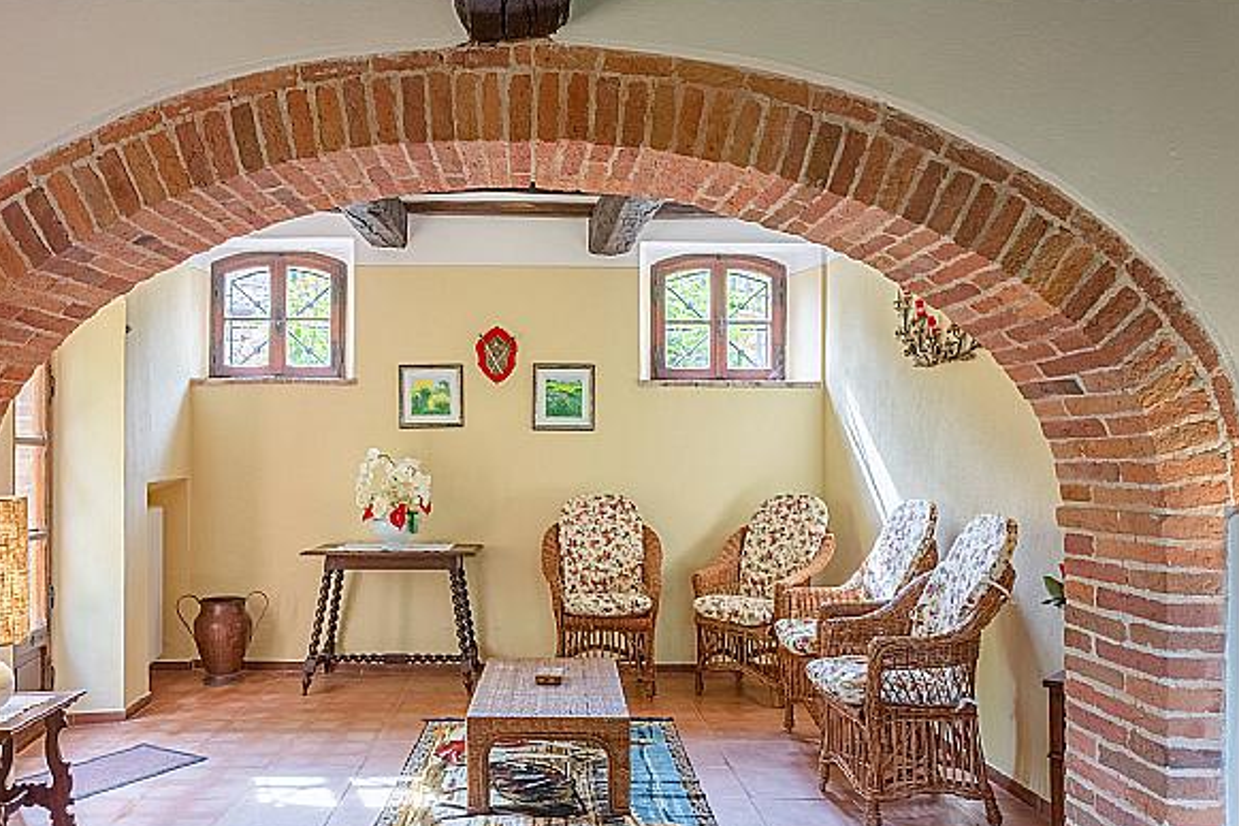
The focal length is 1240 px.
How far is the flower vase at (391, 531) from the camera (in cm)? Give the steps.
Opposite edges: (366, 526), (417, 534)
Real size ≈ 31.2 cm
Apparent size = √((417 − 366)² + (534 − 526)²) = 52 px
Distance = focal length × real size / apparent size = 1240 × 31.2 / 52 = 744.0 cm
